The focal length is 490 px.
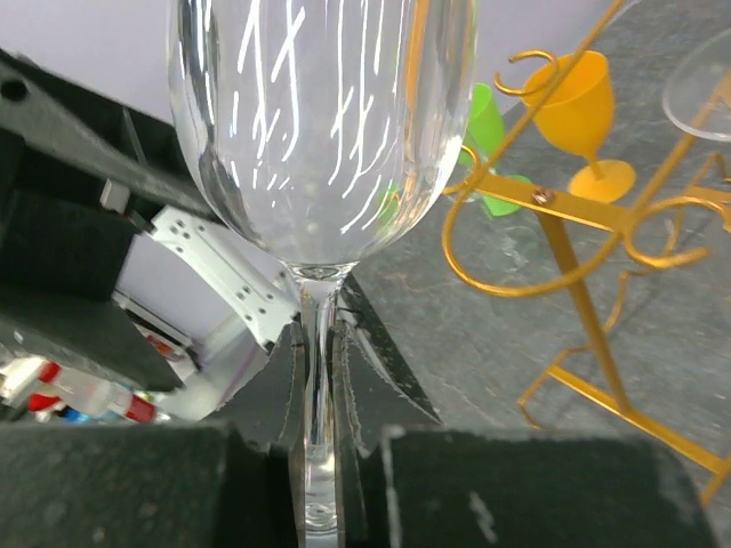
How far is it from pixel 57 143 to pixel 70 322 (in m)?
0.067

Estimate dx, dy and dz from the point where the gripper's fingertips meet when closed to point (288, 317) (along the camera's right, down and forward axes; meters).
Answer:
(-0.075, 0.032, 0.405)

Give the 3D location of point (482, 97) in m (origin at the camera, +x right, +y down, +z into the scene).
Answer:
(0.139, -0.213, 0.607)

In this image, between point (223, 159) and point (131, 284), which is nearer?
point (223, 159)

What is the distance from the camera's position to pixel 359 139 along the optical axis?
0.314 feet

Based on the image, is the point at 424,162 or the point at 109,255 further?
the point at 109,255

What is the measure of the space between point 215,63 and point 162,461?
0.080 m

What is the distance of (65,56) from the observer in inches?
23.75

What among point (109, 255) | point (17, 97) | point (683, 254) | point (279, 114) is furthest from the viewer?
point (683, 254)

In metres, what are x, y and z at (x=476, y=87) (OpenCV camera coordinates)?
(0.136, -0.231, 0.622)

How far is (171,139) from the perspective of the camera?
0.658 ft

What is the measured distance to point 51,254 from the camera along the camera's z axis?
0.195 metres

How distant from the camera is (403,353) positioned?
2.148ft

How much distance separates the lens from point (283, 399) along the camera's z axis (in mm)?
86

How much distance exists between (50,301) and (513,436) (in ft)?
0.678

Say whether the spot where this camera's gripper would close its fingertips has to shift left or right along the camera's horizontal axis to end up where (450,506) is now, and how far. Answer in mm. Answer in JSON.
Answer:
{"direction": "right", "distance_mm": 18}

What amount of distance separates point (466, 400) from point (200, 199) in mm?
477

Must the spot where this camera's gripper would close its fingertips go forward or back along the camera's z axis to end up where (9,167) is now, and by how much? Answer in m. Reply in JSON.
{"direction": "forward", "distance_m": 0.023}

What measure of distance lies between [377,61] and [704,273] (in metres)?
0.540

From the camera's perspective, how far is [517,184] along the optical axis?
245 mm

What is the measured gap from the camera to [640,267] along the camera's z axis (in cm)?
55.0

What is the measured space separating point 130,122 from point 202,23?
11.7cm

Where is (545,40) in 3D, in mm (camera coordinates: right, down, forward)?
(305, -399, 864)

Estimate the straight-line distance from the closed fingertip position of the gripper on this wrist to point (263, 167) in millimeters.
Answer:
65

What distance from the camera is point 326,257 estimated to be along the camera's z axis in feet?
0.367

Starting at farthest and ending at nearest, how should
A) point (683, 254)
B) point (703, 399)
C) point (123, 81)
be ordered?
1. point (123, 81)
2. point (683, 254)
3. point (703, 399)

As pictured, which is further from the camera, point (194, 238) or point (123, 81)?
point (123, 81)
